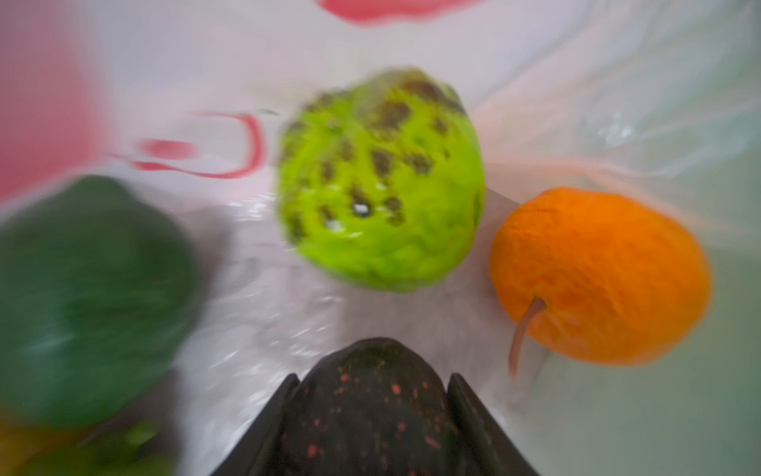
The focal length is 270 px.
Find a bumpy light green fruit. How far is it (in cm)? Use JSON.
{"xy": [379, 181], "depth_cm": 6.8}
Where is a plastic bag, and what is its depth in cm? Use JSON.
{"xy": [617, 82], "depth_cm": 14.3}
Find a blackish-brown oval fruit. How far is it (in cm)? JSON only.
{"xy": [371, 421], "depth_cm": 6.3}
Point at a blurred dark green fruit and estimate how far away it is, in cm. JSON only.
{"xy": [82, 296], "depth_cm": 8.6}
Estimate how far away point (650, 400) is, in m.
0.124
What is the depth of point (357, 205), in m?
0.069
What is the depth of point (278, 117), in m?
0.148
